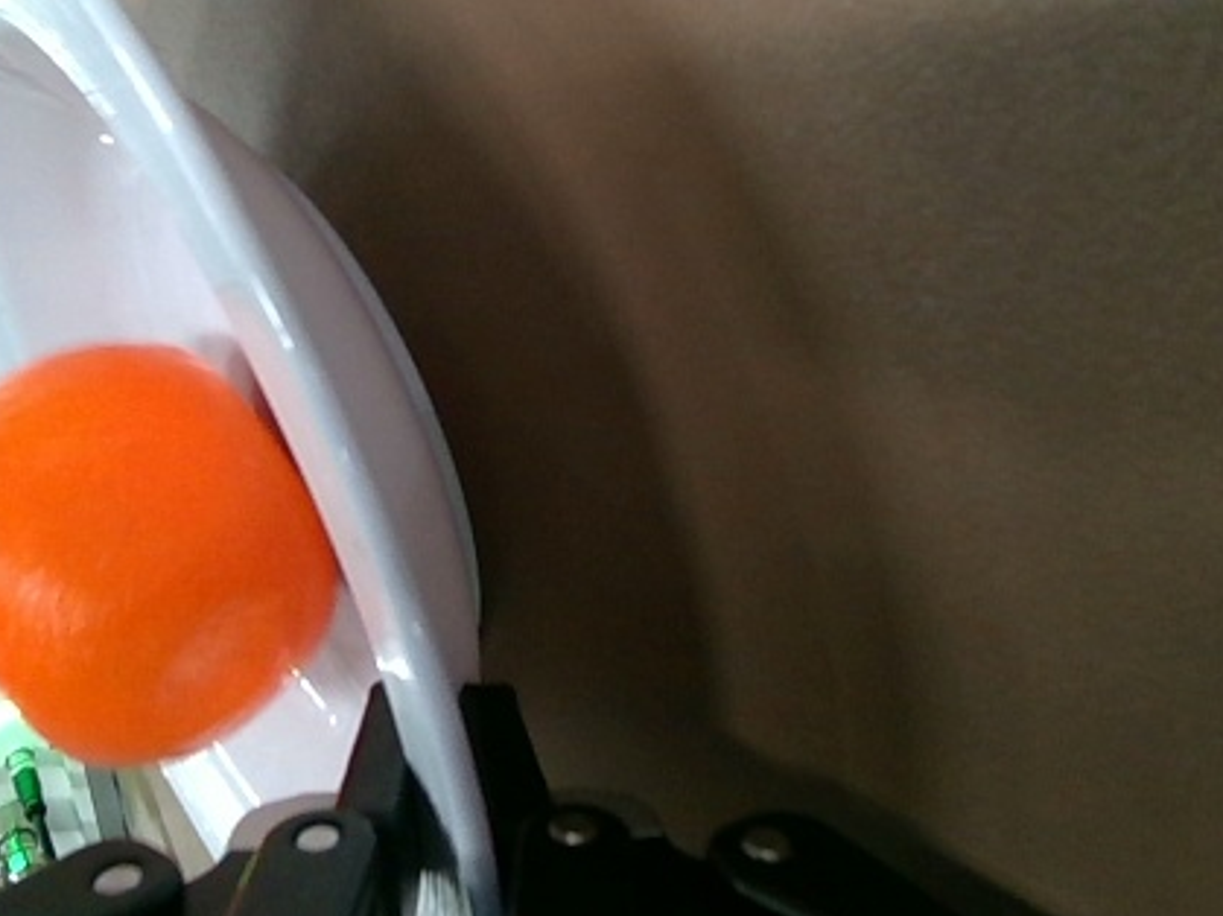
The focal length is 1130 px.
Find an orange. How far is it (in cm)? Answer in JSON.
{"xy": [121, 552], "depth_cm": 16.2}
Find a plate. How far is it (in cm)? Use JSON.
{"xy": [89, 208], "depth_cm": 23.6}
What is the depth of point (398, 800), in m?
0.128
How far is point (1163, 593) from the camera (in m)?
0.079
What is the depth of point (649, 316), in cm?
12.2
